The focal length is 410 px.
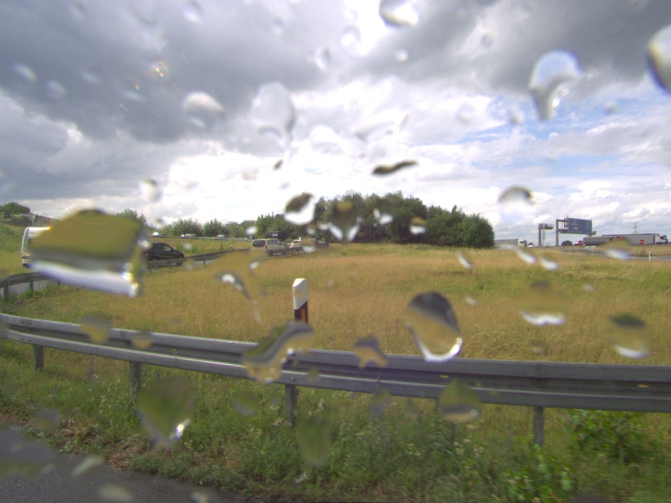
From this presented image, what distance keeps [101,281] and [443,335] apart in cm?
1641

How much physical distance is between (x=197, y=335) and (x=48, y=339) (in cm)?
314

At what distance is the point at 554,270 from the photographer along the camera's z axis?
2687 cm

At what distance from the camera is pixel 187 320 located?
360 inches

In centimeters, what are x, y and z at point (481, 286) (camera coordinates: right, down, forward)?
(785, 181, 2175)

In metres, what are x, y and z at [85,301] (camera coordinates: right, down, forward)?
(-8.16, 1.56, 13.72)

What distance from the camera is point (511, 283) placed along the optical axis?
74.9 ft

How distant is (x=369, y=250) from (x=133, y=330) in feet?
190

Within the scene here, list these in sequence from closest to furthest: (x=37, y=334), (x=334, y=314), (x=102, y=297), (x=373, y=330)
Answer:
(x=37, y=334) < (x=373, y=330) < (x=334, y=314) < (x=102, y=297)

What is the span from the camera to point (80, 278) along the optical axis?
1939 cm

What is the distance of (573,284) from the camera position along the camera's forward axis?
2208cm

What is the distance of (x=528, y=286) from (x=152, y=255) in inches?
970

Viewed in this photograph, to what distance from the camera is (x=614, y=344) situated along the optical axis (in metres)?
6.97

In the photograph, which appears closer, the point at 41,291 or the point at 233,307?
the point at 233,307

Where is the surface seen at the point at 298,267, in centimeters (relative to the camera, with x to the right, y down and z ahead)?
(-269, 118, 3079)

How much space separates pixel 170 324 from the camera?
30.4 feet

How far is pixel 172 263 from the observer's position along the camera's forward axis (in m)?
26.6

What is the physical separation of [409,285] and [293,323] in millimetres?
14358

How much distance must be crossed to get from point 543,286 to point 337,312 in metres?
15.6

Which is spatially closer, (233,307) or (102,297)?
(233,307)

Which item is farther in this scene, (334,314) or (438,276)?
(438,276)

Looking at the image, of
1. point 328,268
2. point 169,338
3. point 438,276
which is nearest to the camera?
point 169,338

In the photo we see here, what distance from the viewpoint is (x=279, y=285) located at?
22.0 m
